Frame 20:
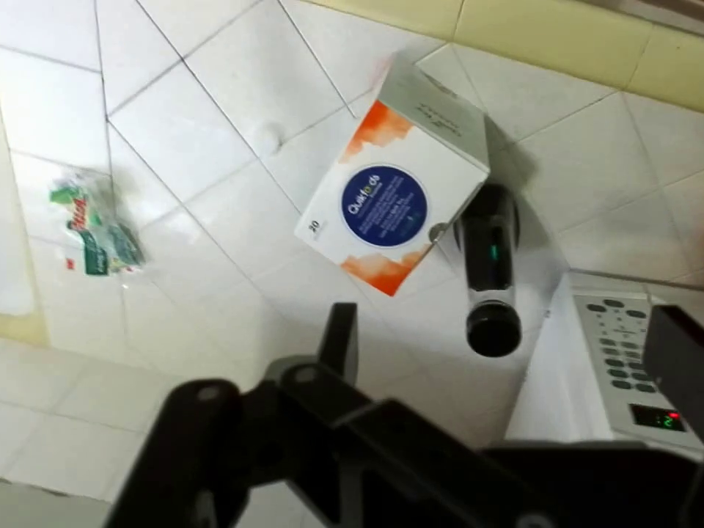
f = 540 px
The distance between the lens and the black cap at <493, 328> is 378 millimetres.
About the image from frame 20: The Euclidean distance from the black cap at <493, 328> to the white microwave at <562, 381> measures 157 millimetres.
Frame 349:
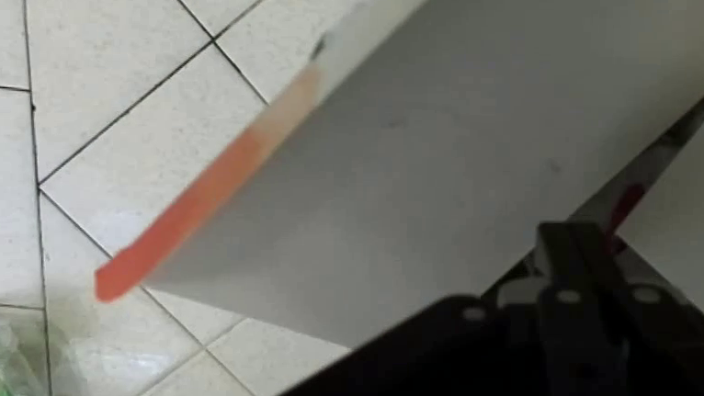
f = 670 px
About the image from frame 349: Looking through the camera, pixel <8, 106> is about 319 millimetres away.
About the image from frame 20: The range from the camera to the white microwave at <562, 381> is 486 millimetres.
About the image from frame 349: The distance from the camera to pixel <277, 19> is 294 millimetres.
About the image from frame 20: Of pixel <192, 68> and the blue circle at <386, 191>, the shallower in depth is the blue circle at <386, 191>.
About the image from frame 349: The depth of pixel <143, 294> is 347 millimetres.
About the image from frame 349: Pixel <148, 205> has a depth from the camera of 330 millimetres.
